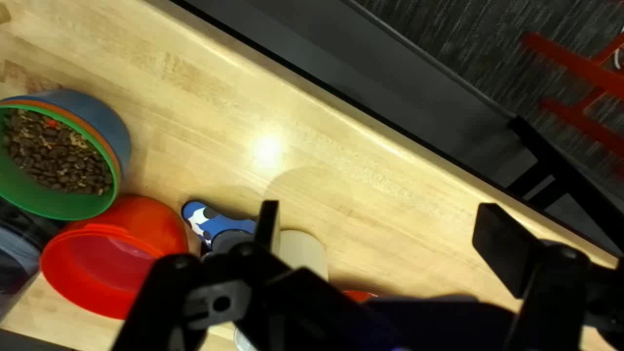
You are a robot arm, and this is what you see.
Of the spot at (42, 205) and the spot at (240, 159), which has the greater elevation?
The spot at (42, 205)

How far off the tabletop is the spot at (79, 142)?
25 mm

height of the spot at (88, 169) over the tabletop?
28 mm

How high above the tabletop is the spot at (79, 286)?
59 mm

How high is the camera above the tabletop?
311 mm

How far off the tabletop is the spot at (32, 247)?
71 mm

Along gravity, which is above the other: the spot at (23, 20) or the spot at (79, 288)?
The spot at (79, 288)

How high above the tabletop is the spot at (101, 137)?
44 mm

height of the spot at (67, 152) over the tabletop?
29 mm

